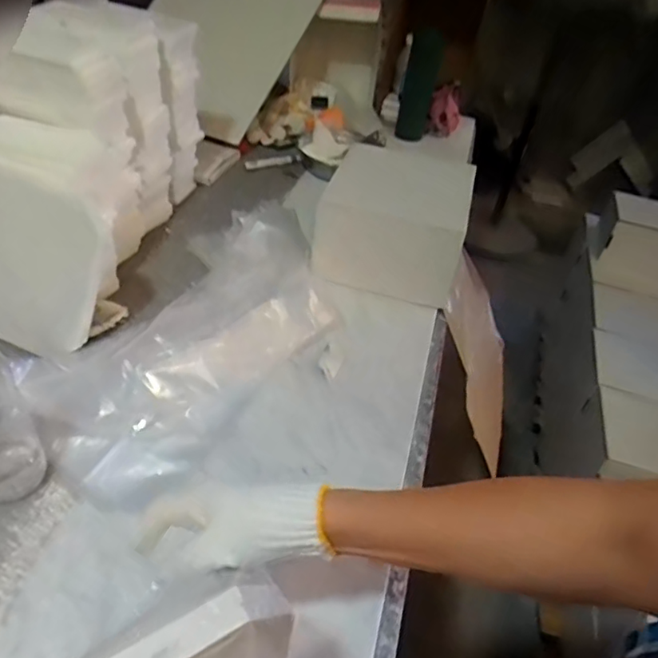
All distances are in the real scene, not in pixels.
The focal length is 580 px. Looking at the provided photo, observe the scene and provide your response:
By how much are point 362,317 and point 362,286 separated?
0.562 feet

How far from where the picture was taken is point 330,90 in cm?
150.1

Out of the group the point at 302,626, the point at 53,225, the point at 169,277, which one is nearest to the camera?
the point at 302,626

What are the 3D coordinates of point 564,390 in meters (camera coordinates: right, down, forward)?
(0.753, 0.198, 1.846)

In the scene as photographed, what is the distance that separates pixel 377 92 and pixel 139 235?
0.94m

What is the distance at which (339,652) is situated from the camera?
18.87 inches

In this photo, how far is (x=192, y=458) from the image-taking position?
1.989 ft

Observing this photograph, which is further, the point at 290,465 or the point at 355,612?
the point at 290,465

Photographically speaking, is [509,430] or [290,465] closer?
[290,465]

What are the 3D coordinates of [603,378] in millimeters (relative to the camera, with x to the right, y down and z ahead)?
(608, 111, 1282)

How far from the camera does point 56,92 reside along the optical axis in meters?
0.71

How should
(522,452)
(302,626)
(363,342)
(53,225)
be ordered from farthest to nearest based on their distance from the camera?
(522,452), (363,342), (53,225), (302,626)

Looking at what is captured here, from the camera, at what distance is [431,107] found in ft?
4.81

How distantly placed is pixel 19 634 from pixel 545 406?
162.6 centimetres

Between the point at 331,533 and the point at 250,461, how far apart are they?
24.6 centimetres

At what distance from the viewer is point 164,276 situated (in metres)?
0.88

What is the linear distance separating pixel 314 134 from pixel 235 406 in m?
0.79

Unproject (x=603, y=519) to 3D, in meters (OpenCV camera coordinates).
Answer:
(0.169, 0.117, 0.356)

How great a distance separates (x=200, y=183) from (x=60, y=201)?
47.2cm

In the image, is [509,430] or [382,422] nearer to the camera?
[382,422]

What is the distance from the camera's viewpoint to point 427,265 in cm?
92.1

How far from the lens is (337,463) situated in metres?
0.62

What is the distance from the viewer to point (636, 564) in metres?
0.34
